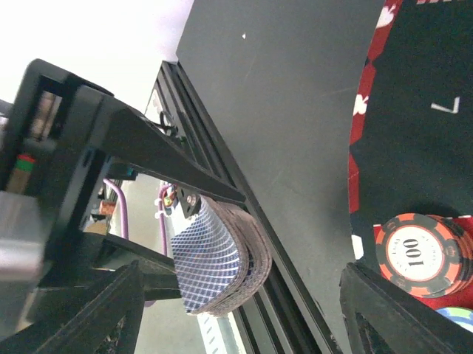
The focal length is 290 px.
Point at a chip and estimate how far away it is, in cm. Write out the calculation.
Location: (417, 250)
Endpoints: (377, 255), (460, 255)
Apparent size = 460 - 377 = 83 px
Actual size: about 3.9 cm
Depth = focal length * actual size / apparent size = 290 * 3.9 / 83 = 13.6 cm
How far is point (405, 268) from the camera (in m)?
0.15
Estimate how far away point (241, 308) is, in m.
0.28
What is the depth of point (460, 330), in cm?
5.4
